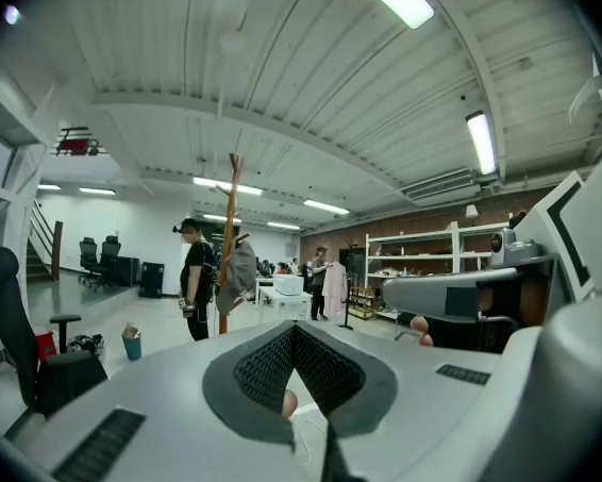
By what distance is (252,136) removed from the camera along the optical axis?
75.69 inches

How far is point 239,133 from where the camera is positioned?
1.840 metres

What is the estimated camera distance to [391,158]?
85.89 inches

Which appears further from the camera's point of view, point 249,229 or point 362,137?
point 249,229

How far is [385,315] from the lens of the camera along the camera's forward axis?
10.415 feet

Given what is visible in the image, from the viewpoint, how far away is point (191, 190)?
3543mm

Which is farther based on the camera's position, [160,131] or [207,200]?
[207,200]

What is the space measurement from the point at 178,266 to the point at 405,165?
5439 mm

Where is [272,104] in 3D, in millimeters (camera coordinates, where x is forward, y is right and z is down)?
(1427, -288, -1482)

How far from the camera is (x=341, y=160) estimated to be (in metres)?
2.061

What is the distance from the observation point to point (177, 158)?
86.54 inches

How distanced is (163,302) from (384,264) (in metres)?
5.336

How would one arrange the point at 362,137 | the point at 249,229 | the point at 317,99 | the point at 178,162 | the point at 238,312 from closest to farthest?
the point at 317,99
the point at 362,137
the point at 178,162
the point at 238,312
the point at 249,229

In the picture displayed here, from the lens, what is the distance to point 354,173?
274.1 cm

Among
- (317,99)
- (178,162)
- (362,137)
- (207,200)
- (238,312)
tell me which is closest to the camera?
(317,99)

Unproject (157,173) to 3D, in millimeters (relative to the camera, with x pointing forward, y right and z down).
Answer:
(2472, -2914, -1402)

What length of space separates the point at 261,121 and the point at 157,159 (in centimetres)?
222.7

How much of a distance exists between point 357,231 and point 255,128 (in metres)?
3.929

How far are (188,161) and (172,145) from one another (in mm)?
485

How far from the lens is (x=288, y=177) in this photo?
3.033 metres

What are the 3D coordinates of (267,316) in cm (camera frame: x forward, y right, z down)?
(304.7, -67.4, 154.6)

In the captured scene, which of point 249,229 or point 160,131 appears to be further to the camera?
point 249,229

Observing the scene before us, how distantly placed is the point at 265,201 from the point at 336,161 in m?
2.654
